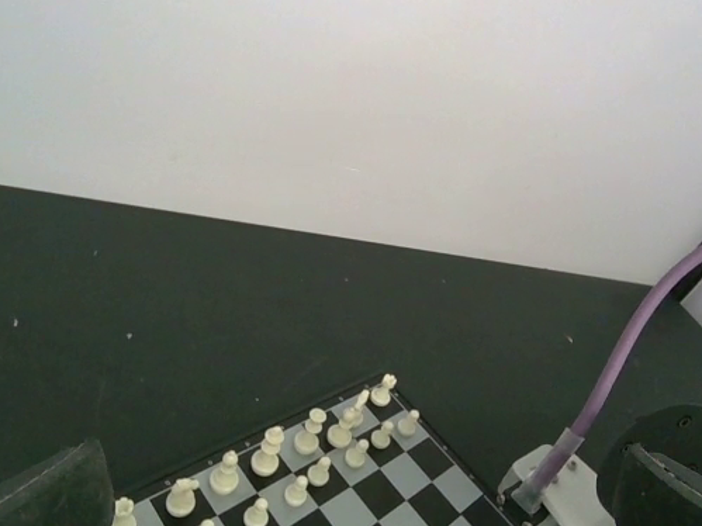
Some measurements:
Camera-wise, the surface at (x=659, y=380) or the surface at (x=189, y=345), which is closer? The surface at (x=189, y=345).
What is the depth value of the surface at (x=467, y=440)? 49.2 cm.
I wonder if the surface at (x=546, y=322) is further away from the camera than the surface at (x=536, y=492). Yes.
